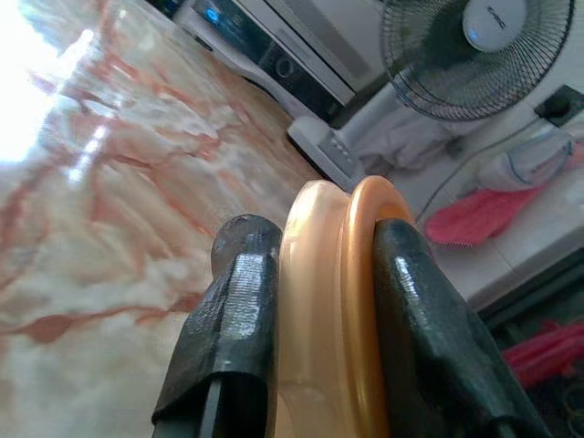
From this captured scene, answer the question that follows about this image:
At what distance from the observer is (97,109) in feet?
1.135

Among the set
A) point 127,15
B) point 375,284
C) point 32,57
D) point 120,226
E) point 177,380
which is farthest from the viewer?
point 127,15

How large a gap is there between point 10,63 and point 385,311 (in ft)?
1.225

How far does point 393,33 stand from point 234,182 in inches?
18.47

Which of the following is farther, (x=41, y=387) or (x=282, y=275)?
(x=41, y=387)

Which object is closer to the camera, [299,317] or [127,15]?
[299,317]

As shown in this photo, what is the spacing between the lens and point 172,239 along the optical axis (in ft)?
1.000

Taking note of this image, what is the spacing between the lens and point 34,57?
329 millimetres

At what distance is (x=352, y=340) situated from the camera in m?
0.071

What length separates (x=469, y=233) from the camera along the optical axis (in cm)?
85.9

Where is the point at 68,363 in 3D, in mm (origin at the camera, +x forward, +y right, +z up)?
(185, -116, -72)

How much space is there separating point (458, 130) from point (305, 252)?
99.9 cm

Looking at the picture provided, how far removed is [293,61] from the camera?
1.000 m

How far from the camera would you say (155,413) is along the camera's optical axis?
0.188ft

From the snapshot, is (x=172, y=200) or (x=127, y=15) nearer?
(x=172, y=200)

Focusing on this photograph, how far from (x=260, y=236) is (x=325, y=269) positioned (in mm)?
18

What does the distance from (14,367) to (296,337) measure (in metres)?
0.167

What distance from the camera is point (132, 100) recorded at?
0.405 meters

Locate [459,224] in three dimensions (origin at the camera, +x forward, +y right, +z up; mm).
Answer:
(877, 381, -6)

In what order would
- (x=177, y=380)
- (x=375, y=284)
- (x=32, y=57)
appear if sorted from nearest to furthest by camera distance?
(x=177, y=380)
(x=375, y=284)
(x=32, y=57)

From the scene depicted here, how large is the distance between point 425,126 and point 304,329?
3.366ft

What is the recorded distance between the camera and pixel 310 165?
78.4cm

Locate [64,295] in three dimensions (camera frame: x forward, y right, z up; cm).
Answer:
(20.8, -13.3, -4.2)
